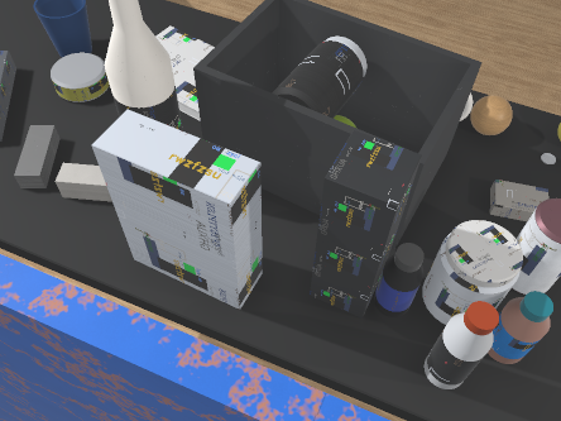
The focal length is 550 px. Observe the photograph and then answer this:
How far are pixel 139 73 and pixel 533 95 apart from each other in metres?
1.909

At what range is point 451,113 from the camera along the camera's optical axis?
2.095ft

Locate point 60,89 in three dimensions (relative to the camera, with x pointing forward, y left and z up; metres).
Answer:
(0.865, 0.340, 0.187)

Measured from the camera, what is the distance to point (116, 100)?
669 millimetres

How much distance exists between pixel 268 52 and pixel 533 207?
0.434m

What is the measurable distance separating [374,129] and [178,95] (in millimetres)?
309

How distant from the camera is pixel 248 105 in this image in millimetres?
673

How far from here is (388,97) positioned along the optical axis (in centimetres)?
79.9

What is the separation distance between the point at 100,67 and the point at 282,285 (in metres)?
0.467

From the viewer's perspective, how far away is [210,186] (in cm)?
51.3

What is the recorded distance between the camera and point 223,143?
75.6 cm

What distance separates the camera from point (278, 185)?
0.758 metres

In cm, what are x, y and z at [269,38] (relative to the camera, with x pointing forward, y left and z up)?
(80.2, 1.5, 24.7)

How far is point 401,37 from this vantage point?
723mm
